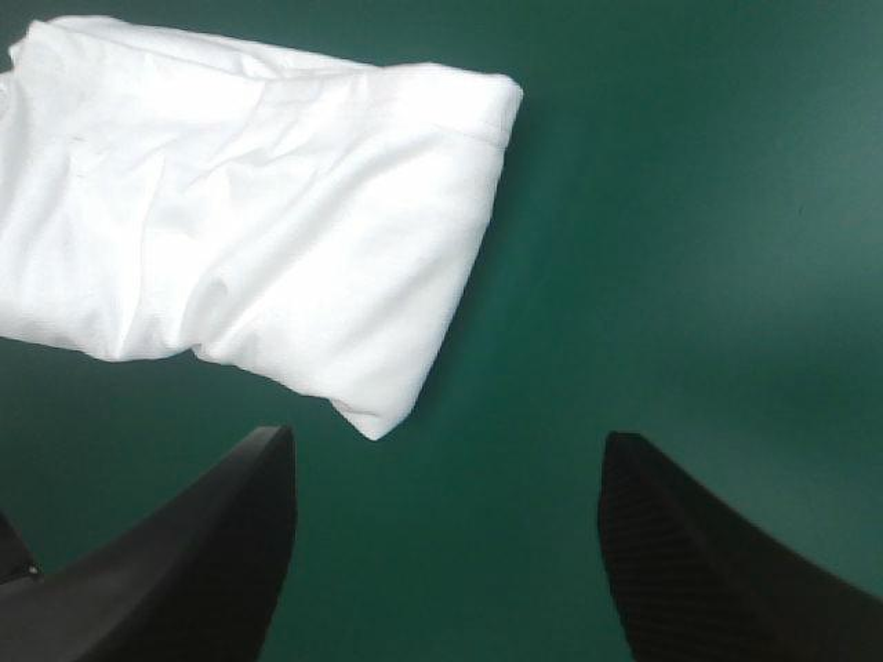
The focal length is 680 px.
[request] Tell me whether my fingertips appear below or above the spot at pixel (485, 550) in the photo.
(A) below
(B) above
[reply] (B)
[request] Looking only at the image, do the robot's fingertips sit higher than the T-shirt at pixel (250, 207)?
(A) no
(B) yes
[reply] (A)
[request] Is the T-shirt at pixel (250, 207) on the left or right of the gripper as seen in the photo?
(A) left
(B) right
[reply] (A)
